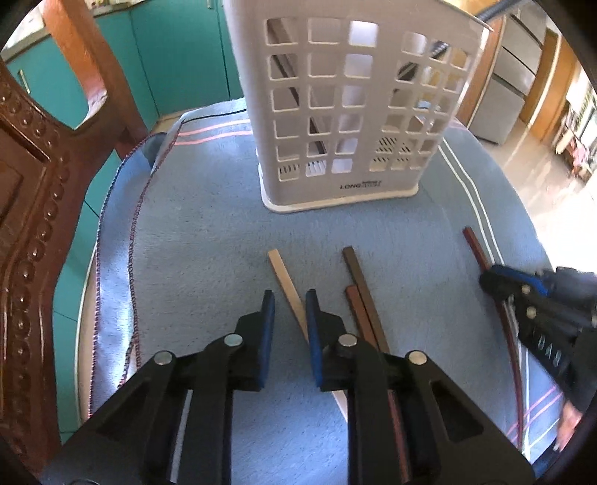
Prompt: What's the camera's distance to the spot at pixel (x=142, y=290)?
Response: 0.11 metres

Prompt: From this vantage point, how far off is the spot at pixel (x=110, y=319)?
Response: 0.11 metres

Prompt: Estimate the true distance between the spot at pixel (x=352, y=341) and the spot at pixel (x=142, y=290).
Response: 0.11 metres

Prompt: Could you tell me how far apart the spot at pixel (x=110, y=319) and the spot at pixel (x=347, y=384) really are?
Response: 0.14 metres

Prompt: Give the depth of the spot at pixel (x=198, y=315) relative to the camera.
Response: 0.11 metres

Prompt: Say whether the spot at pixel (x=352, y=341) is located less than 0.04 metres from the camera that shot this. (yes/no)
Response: no

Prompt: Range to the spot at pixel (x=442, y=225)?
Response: 0.14 metres

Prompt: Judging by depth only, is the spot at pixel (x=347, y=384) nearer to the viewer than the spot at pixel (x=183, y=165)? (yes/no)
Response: yes

